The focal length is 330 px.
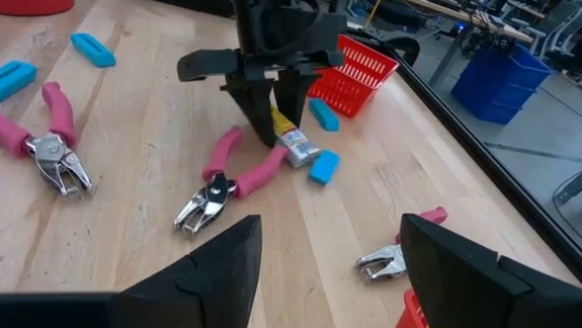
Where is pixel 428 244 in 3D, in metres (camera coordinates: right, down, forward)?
(0.036, 0.021, 0.085)

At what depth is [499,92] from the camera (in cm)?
271.6

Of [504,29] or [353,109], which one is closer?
[353,109]

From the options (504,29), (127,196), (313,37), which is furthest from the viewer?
(504,29)

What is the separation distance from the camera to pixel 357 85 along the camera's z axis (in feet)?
1.364

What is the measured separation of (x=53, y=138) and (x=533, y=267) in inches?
18.00

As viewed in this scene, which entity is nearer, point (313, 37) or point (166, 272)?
point (166, 272)

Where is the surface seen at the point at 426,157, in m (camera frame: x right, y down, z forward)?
(0.182, -0.009, 0.436)

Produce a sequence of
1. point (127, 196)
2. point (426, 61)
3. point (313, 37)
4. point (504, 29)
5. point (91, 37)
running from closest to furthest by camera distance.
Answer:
point (127, 196), point (313, 37), point (91, 37), point (504, 29), point (426, 61)

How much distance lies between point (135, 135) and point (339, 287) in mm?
224

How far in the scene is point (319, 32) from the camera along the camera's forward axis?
282mm

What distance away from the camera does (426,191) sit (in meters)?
0.374

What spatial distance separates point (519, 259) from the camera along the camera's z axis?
331mm

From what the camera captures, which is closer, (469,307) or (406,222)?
(469,307)

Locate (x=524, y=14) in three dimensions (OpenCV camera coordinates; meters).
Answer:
(2.803, -1.789, 3.870)

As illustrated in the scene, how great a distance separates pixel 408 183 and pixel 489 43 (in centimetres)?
310.0

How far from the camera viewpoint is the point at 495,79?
8.997 feet

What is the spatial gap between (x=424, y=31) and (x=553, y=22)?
146.1 cm

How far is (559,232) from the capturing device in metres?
0.360

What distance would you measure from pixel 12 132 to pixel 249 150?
188 mm

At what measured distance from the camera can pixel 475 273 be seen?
66 mm

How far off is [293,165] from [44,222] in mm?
206

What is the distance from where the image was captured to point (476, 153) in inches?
18.63
